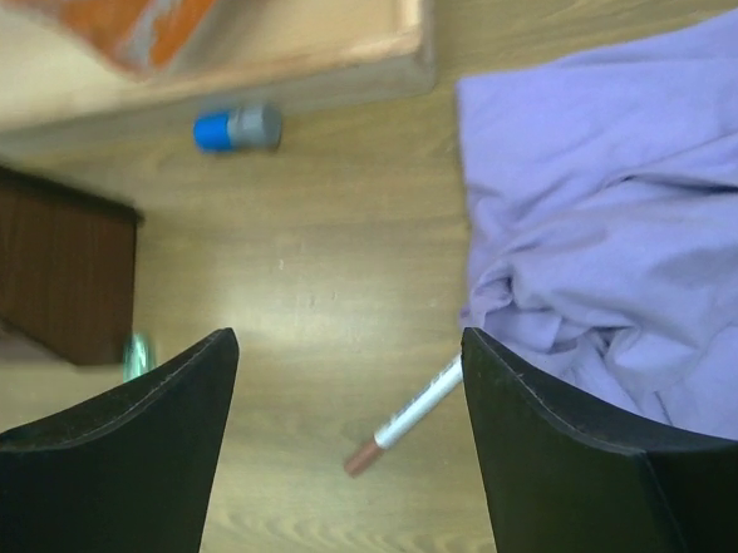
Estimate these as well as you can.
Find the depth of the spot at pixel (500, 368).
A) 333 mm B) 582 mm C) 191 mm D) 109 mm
D
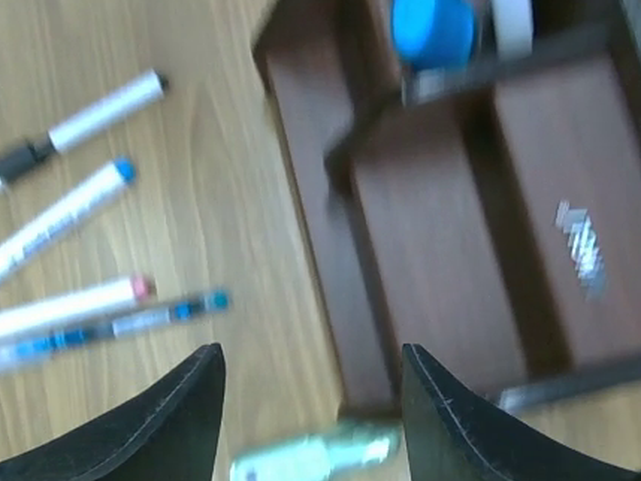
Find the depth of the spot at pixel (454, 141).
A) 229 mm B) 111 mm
A
